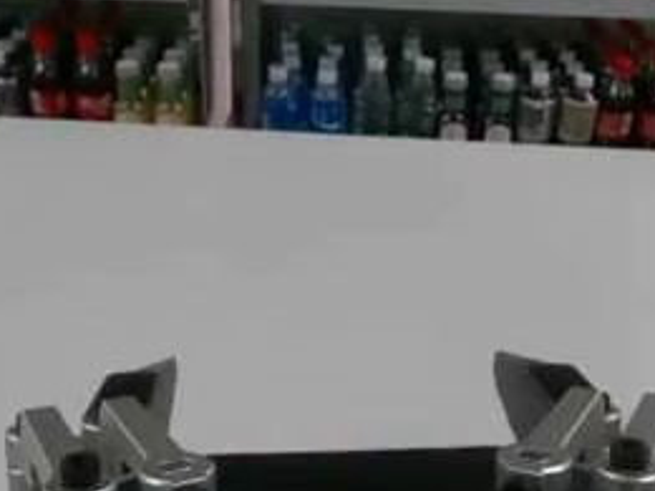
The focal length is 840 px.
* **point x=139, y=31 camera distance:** 1.58 m
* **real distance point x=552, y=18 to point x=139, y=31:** 0.78 m
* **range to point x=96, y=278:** 0.42 m
